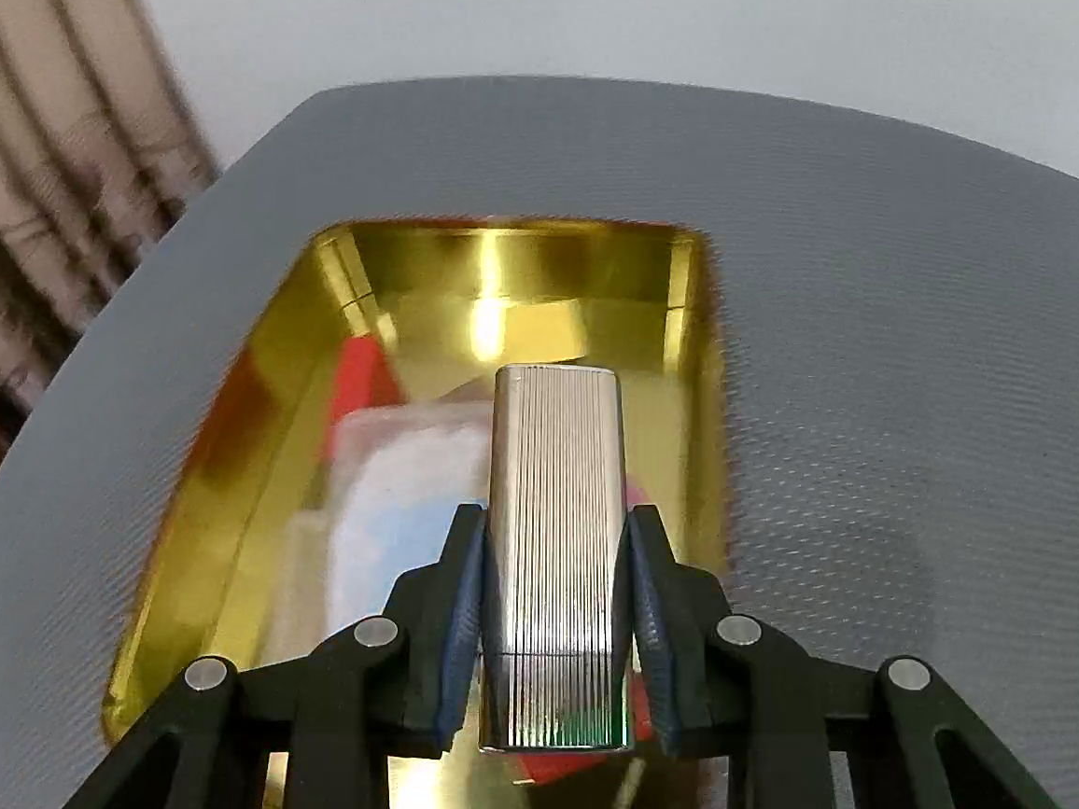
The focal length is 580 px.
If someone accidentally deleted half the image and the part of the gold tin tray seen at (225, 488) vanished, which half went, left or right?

Left

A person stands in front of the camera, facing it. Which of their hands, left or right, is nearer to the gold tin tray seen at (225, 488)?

Right

